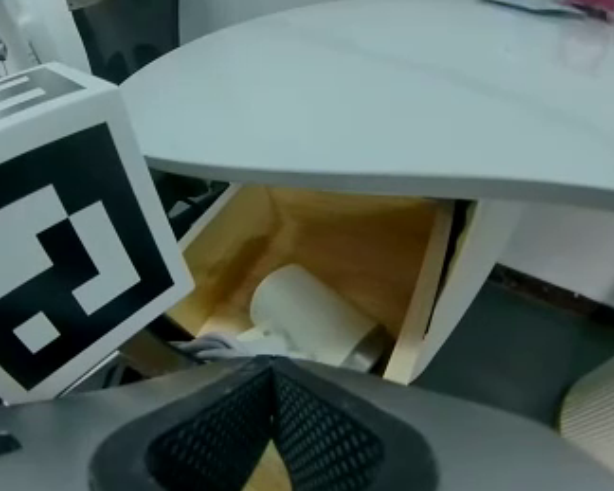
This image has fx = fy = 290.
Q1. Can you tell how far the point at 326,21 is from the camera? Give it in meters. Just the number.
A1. 0.268

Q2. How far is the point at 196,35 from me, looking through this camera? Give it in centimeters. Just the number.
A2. 74.0

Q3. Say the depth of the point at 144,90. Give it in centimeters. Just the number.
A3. 19.6

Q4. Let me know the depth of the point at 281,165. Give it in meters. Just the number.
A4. 0.087

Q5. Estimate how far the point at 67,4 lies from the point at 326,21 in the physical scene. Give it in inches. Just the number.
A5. 35.4

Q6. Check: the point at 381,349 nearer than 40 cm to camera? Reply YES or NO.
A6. YES.

